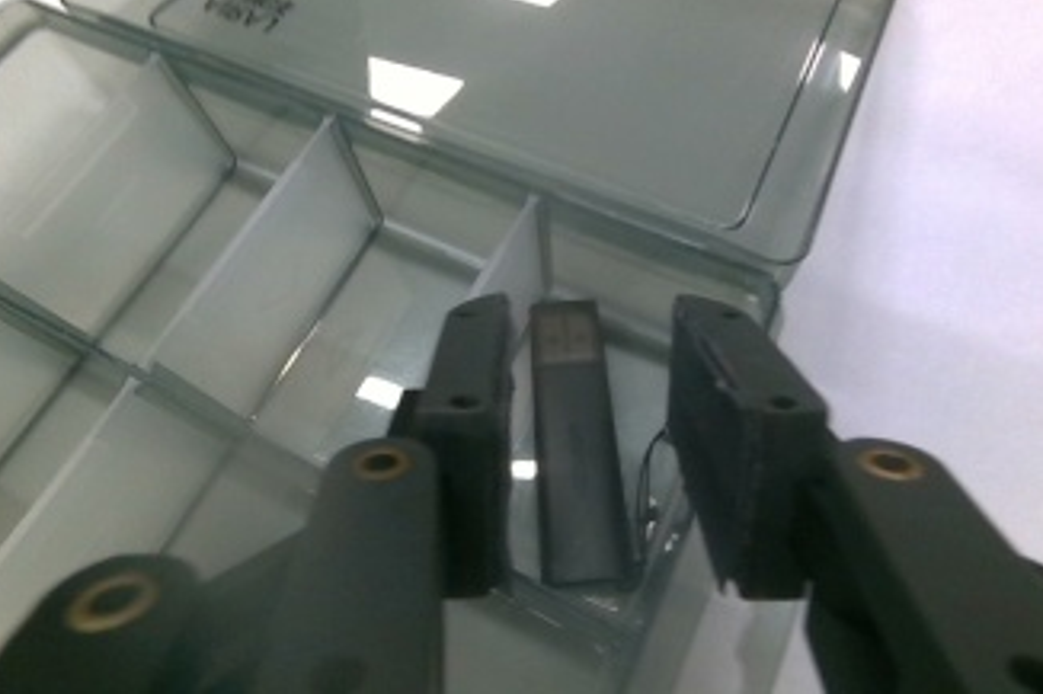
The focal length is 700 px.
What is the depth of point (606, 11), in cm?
20.9
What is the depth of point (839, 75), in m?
0.19
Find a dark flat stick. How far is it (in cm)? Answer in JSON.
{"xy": [580, 439], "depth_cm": 14.3}
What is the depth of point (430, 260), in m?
0.18
